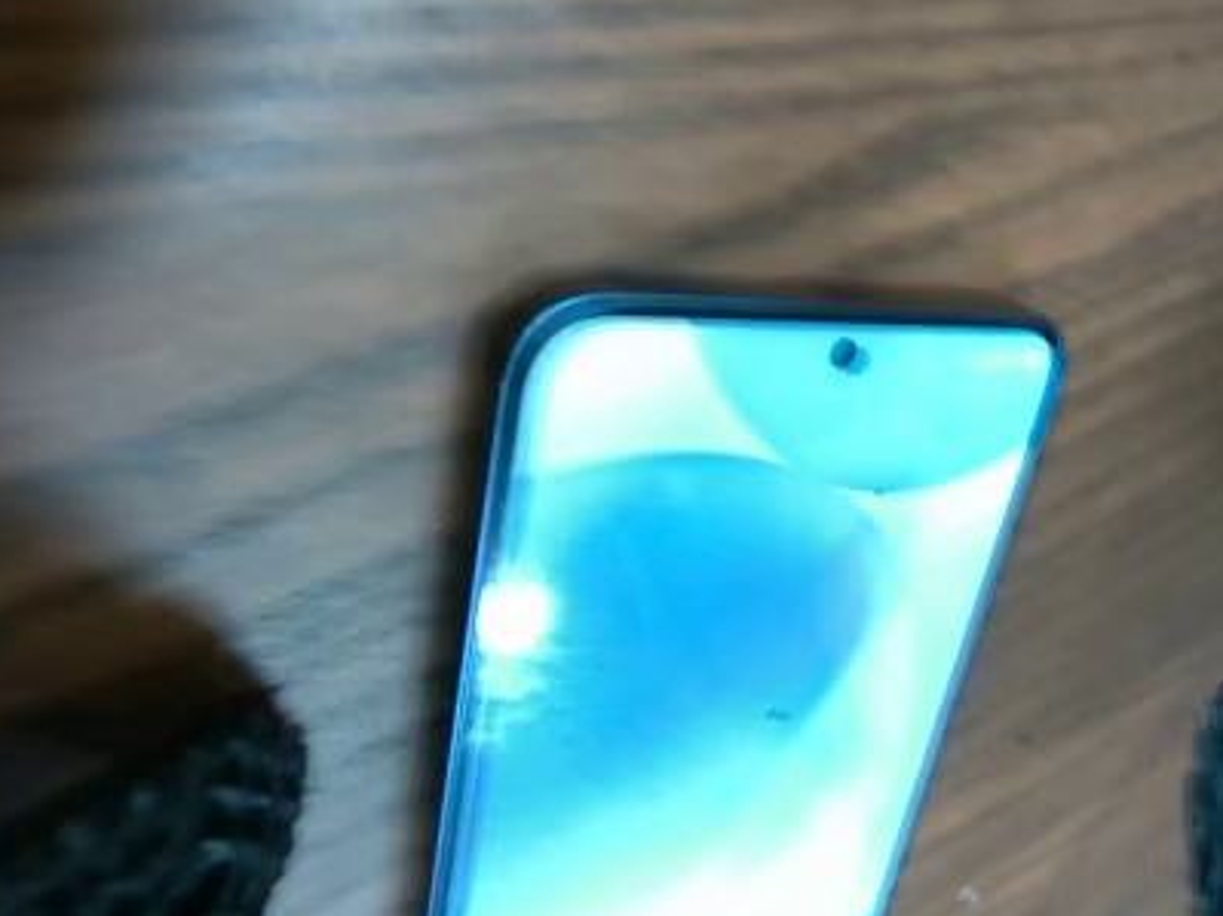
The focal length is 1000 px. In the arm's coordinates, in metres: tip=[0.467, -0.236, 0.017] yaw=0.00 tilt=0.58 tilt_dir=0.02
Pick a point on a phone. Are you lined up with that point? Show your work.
Phone: pixel (767, 448)
Where the gripper would land: (648, 640)
Offset right in the picture: about 0.015 m
Offset up in the picture: about 0.020 m
Picture right, in the arm's axes = (cos(yaw), sin(yaw)) = (cos(0.00), sin(0.00)) = (1.000, 0.000)
Picture up, in the arm's axes = (-sin(yaw), cos(yaw)) = (0.000, 1.000)
Move = offset right * picture right + offset up * picture up = 0.015 * (1.000, 0.000) + 0.020 * (0.000, 1.000) = (0.015, 0.020) m
Goal = tip + move = (0.467, -0.236) + (0.015, 0.020) = (0.482, -0.216) m
Distance to move = sqrt(0.015^2 + 0.020^2) = 0.025 m
Lined up (within 0.02 m)? 0.025 >= 0.02, so no
